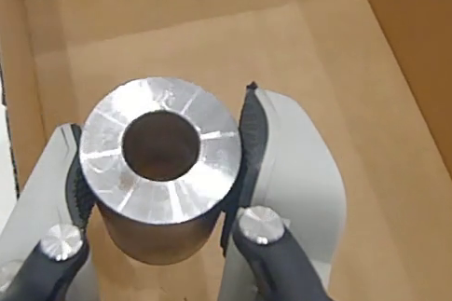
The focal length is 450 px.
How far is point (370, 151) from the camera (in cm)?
23.1
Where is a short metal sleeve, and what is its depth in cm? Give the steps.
Position in the image: (204, 162)
Edge pixels: (95, 198), (239, 132)
Apparent span = sqrt((239 - 95)**2 + (198 - 132)**2) = 158 px
Physical span ~ 3.8 cm
Depth = focal length * physical span / apparent span = 450 * 3.8 / 158 = 10.8 cm
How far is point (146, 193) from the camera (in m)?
0.103
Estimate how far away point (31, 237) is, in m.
0.092
